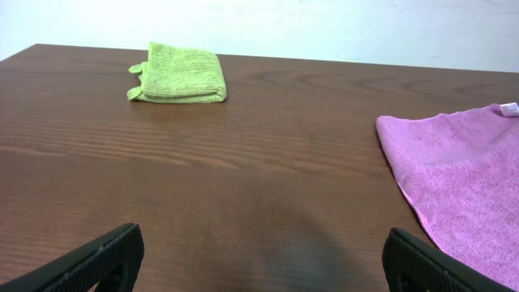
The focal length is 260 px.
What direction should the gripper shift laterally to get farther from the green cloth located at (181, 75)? Right.
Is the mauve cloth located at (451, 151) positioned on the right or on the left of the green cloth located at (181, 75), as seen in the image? Right.
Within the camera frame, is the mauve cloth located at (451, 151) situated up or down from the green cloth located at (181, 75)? Down.
